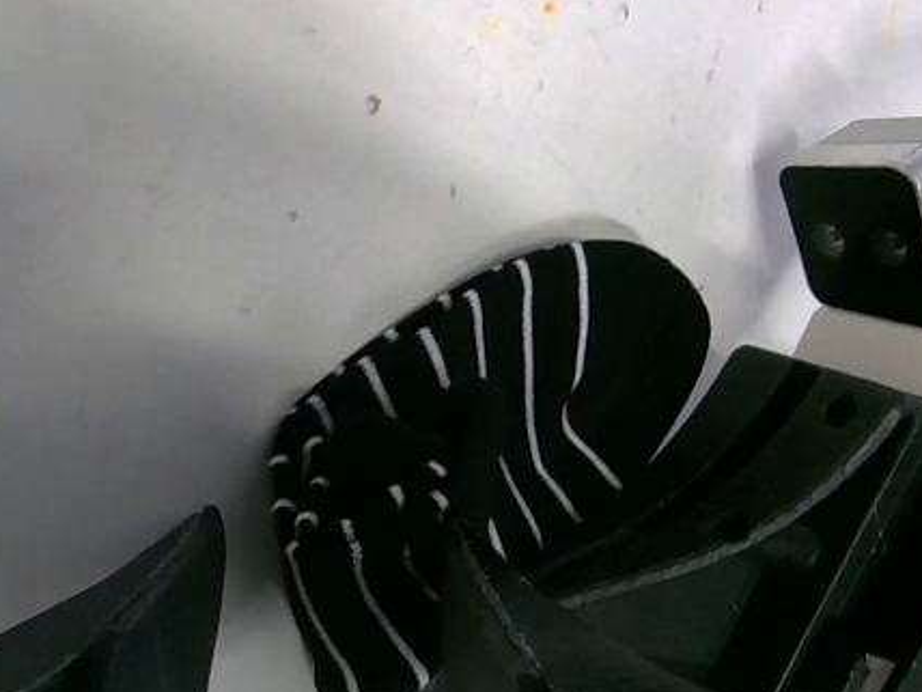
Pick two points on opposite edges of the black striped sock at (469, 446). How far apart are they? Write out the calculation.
Actual span ≈ 11.1 cm
Edges: (302, 635), (645, 248)
Apparent span = sqrt((645 - 302)^2 + (635 - 248)^2) = 517 px
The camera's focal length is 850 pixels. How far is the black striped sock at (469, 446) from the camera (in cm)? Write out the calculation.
Depth = focal length * actual span / apparent span = 850 * 11.1 / 517 = 18.2 cm
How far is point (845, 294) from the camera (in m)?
0.210
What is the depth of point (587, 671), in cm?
8.2
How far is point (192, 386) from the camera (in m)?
0.139
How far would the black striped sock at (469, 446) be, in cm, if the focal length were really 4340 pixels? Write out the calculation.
Depth = focal length * actual span / apparent span = 4340 * 11.1 / 517 = 93.2 cm
